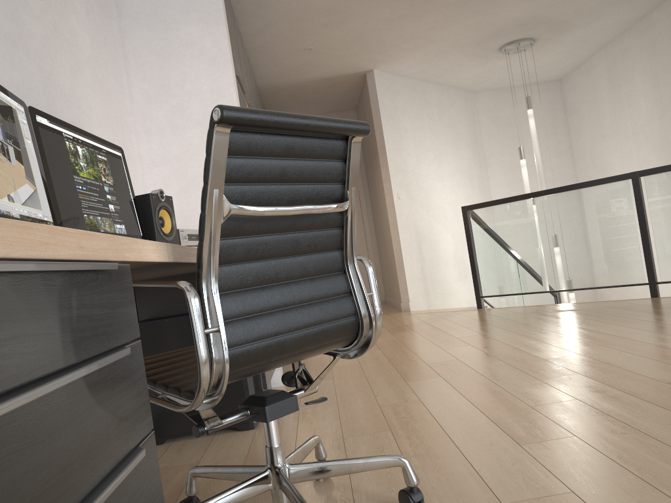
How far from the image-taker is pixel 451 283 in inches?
277

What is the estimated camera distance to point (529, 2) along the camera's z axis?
17.1 feet

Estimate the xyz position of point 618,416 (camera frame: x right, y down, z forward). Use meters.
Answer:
(0.95, 0.55, 1.94)

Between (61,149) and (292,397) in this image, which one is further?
(61,149)

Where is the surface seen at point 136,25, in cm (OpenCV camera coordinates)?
(-115, -131, 336)

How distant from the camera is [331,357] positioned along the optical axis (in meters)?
4.08

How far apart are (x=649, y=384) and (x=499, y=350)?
3.79 feet

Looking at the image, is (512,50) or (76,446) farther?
(512,50)

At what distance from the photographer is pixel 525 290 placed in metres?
5.28

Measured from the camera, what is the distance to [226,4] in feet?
12.1

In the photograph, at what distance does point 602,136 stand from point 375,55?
10.6ft

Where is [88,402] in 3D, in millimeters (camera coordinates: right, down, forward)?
(-307, 187, 721)

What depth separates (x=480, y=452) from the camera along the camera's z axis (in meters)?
1.81

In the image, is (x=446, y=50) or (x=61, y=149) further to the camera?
(x=446, y=50)

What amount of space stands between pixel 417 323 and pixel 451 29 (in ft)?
9.30

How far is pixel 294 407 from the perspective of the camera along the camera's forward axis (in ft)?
4.77

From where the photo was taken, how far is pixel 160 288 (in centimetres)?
271

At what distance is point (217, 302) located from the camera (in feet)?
3.89

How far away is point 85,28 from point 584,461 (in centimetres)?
273

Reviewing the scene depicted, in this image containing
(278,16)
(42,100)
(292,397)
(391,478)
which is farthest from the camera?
(278,16)

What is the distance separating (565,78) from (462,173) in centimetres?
208

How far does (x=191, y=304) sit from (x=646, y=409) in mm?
1630

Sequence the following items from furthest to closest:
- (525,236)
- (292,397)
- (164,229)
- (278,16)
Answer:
(525,236) > (278,16) > (164,229) > (292,397)
